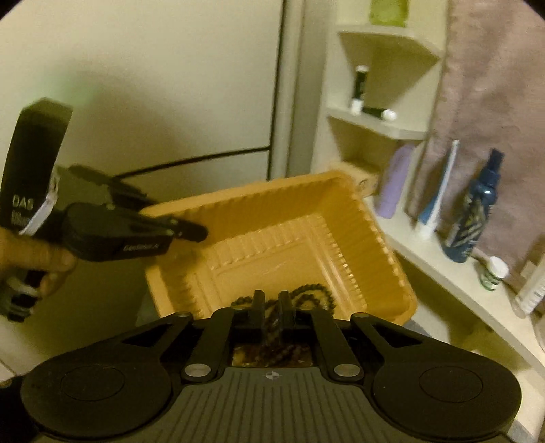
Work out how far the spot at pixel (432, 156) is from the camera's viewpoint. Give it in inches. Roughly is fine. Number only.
11

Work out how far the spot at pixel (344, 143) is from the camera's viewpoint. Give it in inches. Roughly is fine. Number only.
15

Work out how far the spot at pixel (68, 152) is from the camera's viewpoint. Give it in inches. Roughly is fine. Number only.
12

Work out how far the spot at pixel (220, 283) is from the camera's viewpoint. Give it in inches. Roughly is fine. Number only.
10

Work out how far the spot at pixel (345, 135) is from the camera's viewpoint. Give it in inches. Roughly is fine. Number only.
15

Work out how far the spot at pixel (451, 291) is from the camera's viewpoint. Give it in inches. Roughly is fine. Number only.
9

